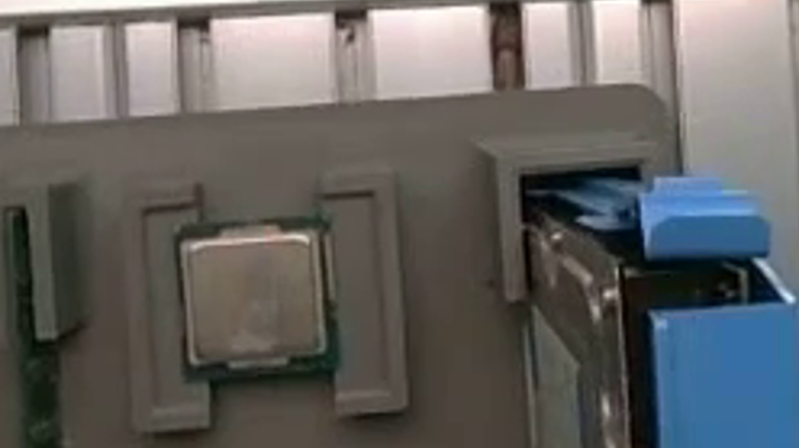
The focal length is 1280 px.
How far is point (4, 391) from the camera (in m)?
0.310
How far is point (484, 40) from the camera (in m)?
0.333
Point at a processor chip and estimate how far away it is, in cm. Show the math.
Location: (256, 294)
Opposite edges: (250, 228), (260, 372)
Apparent size = √((260 - 250)² + (372 - 228)²) = 144 px
Real size ≈ 3.5 cm
Depth = focal length · real size / apparent size = 1280 · 3.5 / 144 = 31.1 cm
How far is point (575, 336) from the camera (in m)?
0.220
